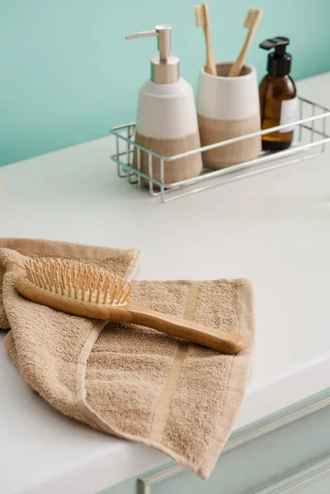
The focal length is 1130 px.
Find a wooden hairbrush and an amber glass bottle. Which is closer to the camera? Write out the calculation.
Wooden hairbrush: pixel (110, 301), depth ≈ 105.9 cm
Amber glass bottle: pixel (277, 95), depth ≈ 138.5 cm
Comparison: 105.9 < 138.5
Closer: wooden hairbrush
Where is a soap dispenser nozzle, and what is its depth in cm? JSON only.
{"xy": [165, 58], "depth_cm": 127.0}
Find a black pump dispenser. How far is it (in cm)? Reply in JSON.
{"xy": [278, 56], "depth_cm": 135.1}
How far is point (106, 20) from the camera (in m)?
1.451
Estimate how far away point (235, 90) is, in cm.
131.6
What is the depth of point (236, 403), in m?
0.986
